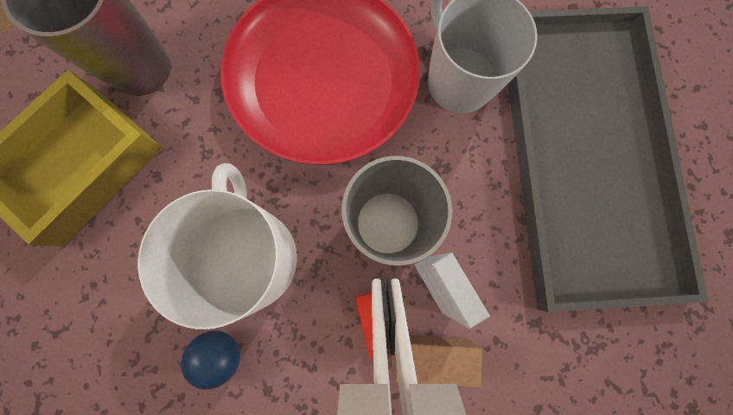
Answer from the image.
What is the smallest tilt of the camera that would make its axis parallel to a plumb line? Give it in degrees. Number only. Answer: 9
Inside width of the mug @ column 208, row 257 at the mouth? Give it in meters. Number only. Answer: 0.09
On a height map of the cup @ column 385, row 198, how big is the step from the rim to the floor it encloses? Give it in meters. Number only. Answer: 0.08
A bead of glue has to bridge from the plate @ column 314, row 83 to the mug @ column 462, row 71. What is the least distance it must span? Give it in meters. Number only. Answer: 0.01
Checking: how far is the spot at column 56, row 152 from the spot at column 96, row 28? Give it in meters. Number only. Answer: 0.14
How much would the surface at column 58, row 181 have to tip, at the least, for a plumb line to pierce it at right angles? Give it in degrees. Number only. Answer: 0
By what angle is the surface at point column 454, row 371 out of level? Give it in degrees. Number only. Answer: 0
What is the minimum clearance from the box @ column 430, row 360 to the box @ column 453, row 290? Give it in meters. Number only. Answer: 0.02
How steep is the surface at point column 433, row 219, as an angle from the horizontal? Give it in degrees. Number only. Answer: 84
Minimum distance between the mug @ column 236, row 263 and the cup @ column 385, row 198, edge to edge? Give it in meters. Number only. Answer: 0.05
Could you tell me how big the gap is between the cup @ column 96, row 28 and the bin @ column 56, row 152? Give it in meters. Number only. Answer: 0.01
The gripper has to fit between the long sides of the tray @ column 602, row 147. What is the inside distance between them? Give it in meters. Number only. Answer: 0.12
